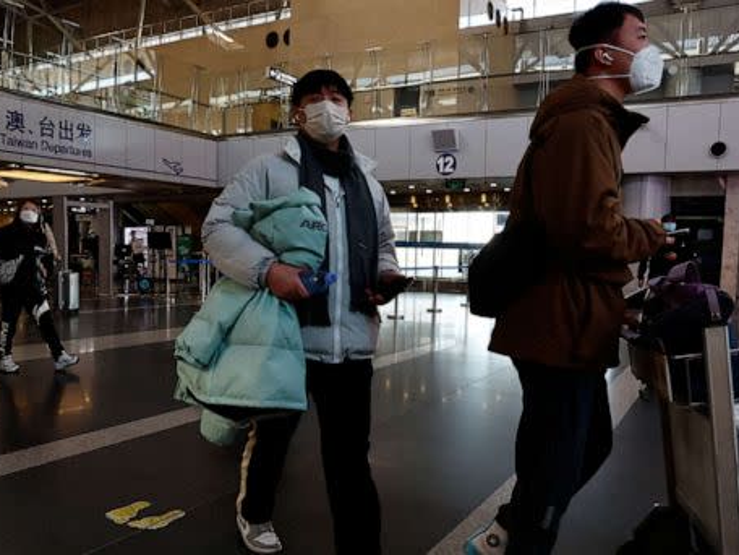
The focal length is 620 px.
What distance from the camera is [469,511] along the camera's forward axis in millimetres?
2835

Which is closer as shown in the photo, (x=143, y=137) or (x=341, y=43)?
(x=143, y=137)

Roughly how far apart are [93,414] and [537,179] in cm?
379

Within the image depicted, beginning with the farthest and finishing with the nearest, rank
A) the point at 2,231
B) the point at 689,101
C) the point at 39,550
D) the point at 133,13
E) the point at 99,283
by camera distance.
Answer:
the point at 133,13 → the point at 99,283 → the point at 689,101 → the point at 2,231 → the point at 39,550

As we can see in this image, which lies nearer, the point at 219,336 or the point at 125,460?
the point at 219,336

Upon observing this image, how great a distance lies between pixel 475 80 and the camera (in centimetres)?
1408

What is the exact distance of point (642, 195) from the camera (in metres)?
13.1

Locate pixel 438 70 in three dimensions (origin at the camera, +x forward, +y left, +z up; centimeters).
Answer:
(1438, -158, 478)

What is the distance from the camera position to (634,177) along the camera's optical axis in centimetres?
1323

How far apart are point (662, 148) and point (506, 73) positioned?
3591 millimetres

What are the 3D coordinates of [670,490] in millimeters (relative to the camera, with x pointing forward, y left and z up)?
(2452, -1162, -826)

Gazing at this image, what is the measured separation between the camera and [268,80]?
16.3 meters

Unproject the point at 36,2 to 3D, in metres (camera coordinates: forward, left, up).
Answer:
(21.96, 12.17, 10.04)

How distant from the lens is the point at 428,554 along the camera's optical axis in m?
2.44

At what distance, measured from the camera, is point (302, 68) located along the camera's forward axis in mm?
16337

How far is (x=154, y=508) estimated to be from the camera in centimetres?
275

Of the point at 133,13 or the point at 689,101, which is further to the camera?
the point at 133,13

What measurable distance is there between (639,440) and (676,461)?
182cm

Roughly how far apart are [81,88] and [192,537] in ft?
43.5

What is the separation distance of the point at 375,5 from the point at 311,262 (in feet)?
57.3

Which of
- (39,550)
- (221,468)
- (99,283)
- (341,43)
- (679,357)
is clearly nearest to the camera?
(679,357)

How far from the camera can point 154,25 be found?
23209mm

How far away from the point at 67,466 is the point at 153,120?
1288cm
